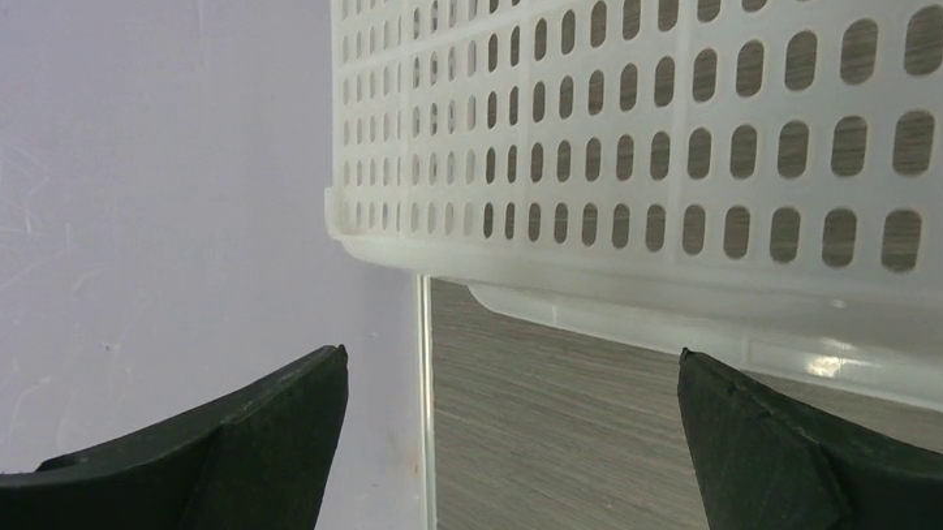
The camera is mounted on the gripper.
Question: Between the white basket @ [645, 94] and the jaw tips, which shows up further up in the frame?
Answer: the white basket @ [645, 94]

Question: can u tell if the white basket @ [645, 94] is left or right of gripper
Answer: right

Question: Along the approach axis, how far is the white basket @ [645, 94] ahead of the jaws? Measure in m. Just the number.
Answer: 0.035

